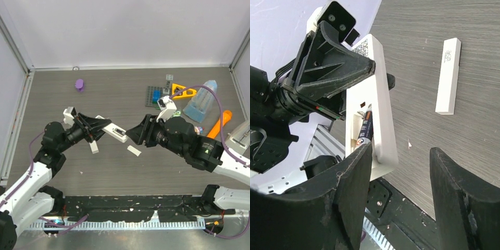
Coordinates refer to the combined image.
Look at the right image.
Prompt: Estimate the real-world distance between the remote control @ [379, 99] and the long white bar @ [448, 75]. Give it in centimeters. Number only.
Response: 29.0

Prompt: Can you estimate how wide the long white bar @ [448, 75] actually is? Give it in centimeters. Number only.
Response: 3.6

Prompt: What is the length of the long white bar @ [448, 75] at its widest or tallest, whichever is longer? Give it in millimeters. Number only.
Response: 154

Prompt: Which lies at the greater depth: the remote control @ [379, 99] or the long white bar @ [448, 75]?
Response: long white bar

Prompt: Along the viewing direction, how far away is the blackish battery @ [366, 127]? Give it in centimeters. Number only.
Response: 16.8

